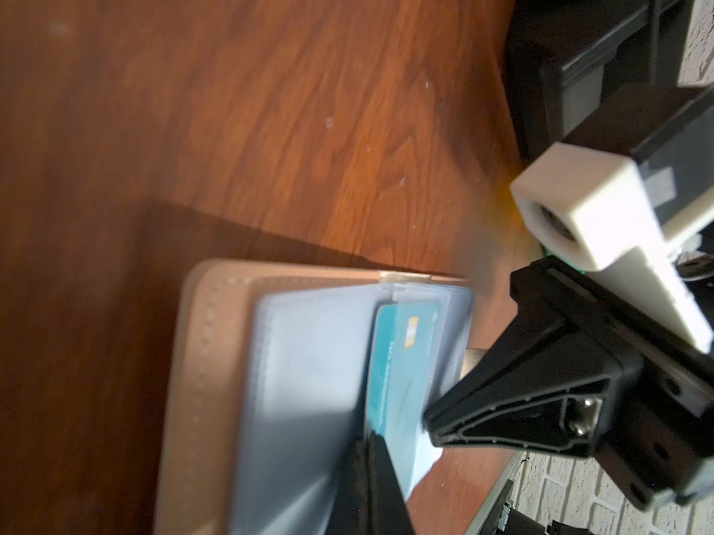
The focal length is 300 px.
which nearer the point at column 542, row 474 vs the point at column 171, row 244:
The point at column 171, row 244
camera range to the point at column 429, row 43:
10 centimeters
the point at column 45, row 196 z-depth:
4 centimeters
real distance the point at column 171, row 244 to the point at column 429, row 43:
10 centimeters
